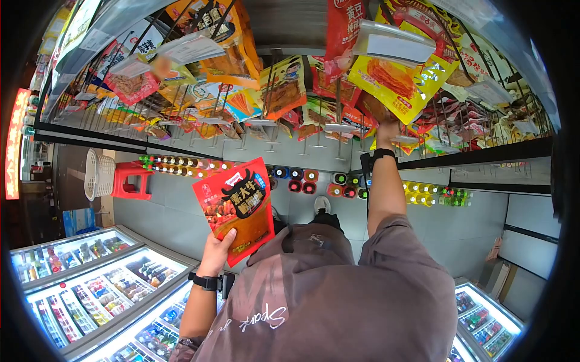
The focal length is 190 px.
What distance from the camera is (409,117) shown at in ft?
1.075

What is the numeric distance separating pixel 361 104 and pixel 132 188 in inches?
92.77

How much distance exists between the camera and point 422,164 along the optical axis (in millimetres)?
410

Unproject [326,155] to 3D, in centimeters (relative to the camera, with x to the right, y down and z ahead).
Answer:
(29.1, -14.3, 122.9)

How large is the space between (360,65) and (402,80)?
100mm

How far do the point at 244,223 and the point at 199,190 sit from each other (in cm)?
14.0

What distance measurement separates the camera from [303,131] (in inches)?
45.71

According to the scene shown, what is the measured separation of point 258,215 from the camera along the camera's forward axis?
18.20 inches

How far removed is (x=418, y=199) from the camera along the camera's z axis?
1.116 metres

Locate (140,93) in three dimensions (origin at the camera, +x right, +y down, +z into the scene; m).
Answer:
(-0.482, -0.283, 0.440)

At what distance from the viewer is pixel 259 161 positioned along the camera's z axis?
43.1 centimetres

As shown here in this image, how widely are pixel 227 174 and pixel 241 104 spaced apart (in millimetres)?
311

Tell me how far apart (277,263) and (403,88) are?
43.8 centimetres

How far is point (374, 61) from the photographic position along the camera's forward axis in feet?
0.960

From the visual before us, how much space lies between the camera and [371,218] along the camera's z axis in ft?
1.210

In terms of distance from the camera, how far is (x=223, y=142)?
128.9 cm

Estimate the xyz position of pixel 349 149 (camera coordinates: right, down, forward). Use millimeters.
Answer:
(451, -184, 1199)

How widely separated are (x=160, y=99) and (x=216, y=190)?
0.739 m
